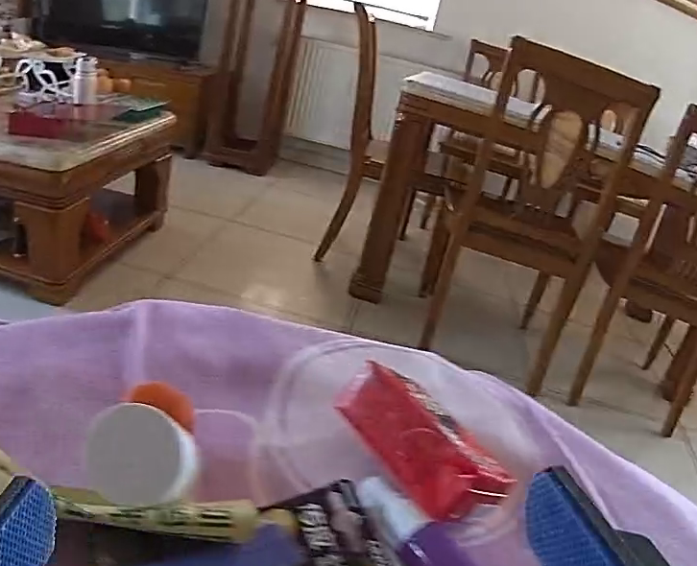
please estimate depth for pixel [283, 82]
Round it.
about 3.16 m
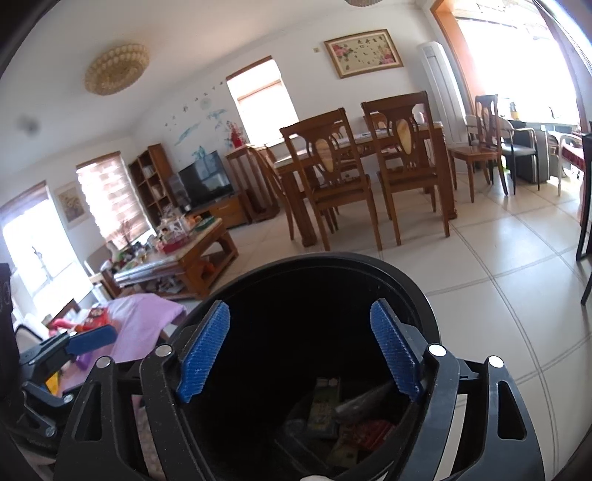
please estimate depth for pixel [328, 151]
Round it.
about 1.38 m
